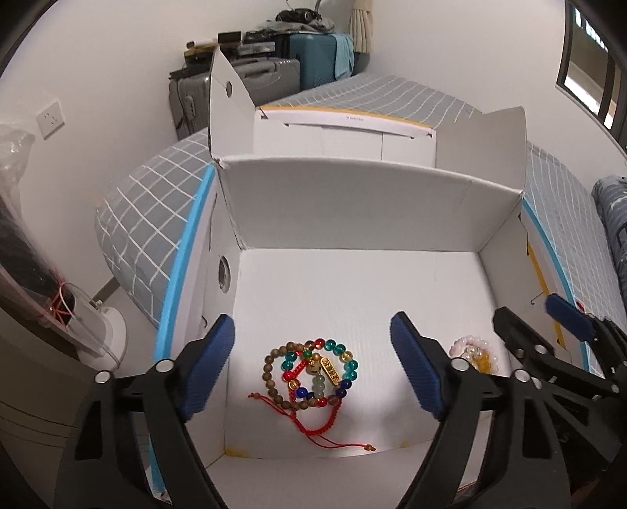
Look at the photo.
Tell which is farther away: the surface at (359, 275) or the surface at (203, 442).
(a) the surface at (203, 442)
(b) the surface at (359, 275)
b
Is the surface at (430, 286) further back in the scene than the open white box at (352, 207)?
(a) Yes
(b) No
a
Which one is closer to the lens, the surface at (246, 222) or the surface at (159, 162), in this image?
(a) the surface at (159, 162)
(b) the surface at (246, 222)
b
